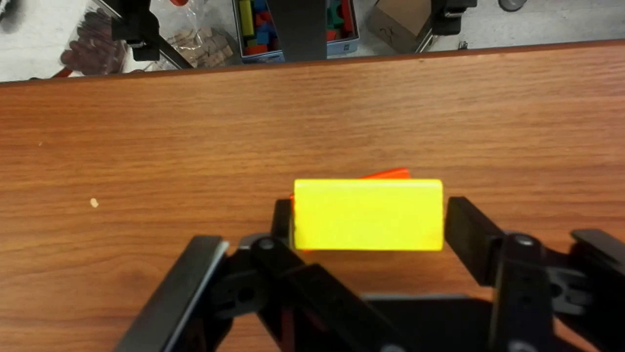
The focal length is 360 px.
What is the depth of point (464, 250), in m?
0.15
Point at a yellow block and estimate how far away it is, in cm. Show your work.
Position in the image: (368, 215)
Edges: (368, 178), (368, 250)
Apparent size = 250 - 178 = 72 px
Actual size: about 3.3 cm
Distance = focal length * actual size / apparent size = 360 * 3.3 / 72 = 16.5 cm
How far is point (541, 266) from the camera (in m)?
0.10
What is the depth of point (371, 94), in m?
0.21
